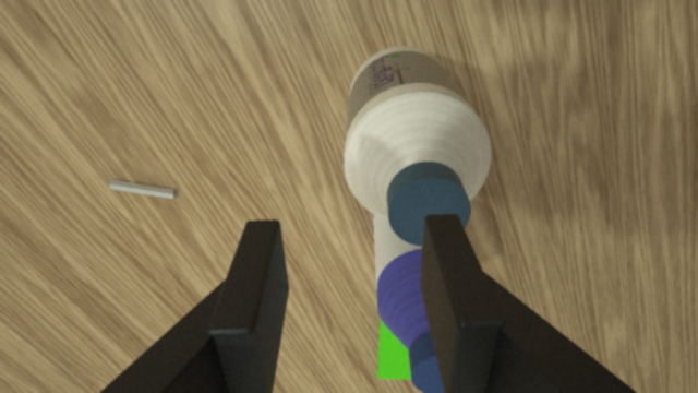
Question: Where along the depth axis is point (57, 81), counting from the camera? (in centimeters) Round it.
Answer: 26

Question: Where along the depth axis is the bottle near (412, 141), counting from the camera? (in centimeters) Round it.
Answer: 16

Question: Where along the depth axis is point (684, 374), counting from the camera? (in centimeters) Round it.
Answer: 40

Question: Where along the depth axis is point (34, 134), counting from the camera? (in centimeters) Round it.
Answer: 28

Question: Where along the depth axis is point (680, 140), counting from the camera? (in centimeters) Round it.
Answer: 27

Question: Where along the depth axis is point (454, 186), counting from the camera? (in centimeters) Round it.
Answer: 14

